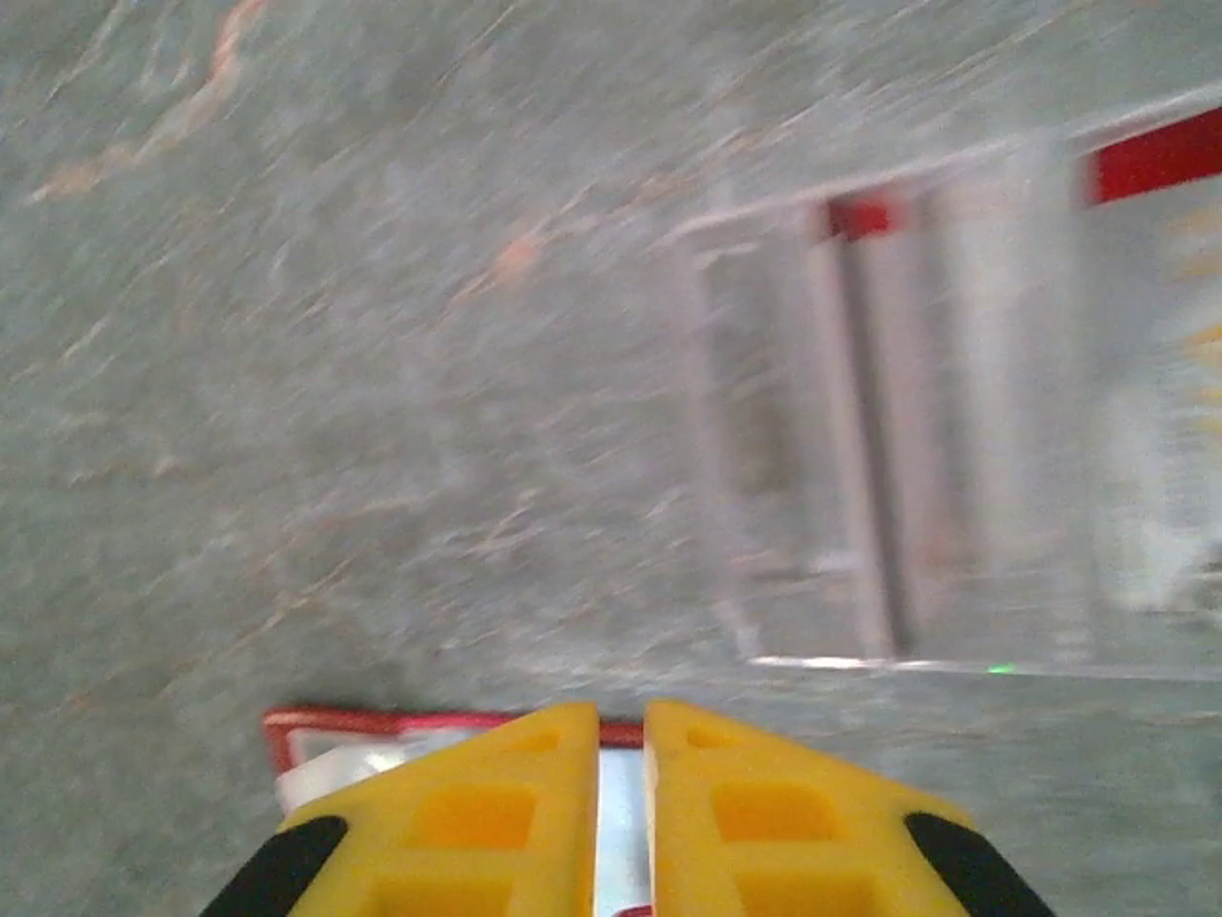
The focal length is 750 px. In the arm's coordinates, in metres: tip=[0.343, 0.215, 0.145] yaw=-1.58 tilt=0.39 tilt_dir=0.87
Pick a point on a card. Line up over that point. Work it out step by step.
Card: pixel (1156, 383)
Where the gripper would land: (757, 488)
Gap right in the image ≈ 0.081 m
Gap up in the image ≈ 0.038 m
Image right, in the arm's axes = (cos(yaw), sin(yaw)) = (cos(-1.58), sin(-1.58)) = (-0.009, -1.000)
Image up, in the arm's axes = (-sin(yaw), cos(yaw)) = (1.000, -0.009)
Move = gap right * image right + gap up * image up = 0.081 * (-0.009, -1.000) + 0.038 * (1.000, -0.009) = (0.037, -0.081) m
Goal = tip + move = (0.343, 0.215) + (0.037, -0.081) = (0.380, 0.134) m
Length of the move = sqrt(0.037^2 + (-0.081)^2) = 0.089 m
Already lined up (within 0.02 m)? 0.089 >= 0.02, so no
